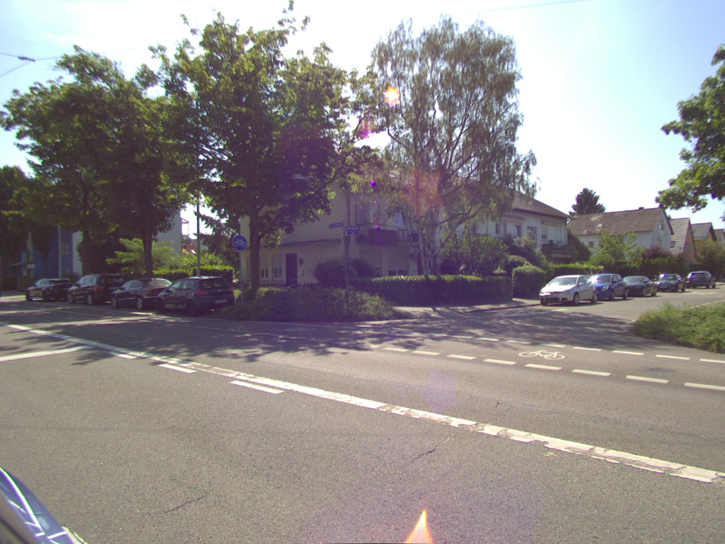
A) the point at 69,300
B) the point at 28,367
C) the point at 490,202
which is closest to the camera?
the point at 28,367

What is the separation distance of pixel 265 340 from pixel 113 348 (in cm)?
298

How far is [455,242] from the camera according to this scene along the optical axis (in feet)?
82.5

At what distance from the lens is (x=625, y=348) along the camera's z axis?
8724mm

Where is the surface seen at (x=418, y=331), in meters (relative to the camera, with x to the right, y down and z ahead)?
(1.47, 1.51, 11.81)

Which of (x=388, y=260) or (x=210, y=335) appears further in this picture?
(x=388, y=260)

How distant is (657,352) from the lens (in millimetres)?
8134

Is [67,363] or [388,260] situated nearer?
[67,363]

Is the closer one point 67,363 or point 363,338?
point 67,363

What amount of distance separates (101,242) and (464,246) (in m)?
27.0

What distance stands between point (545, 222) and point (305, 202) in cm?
3098

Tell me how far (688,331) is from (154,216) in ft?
82.3

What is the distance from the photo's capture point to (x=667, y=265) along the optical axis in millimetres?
45107

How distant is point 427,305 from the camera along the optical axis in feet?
67.8

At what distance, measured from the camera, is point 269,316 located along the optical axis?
1590cm

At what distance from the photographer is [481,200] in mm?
20595

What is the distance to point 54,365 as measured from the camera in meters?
7.67

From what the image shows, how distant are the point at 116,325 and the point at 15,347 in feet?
15.3

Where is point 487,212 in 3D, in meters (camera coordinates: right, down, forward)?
(5.73, -2.64, 20.44)

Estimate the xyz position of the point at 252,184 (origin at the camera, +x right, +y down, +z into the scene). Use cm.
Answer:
(-488, -379, 2038)

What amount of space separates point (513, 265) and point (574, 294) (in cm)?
666

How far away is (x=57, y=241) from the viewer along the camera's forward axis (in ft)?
151

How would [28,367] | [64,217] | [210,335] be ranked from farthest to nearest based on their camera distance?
[64,217]
[210,335]
[28,367]
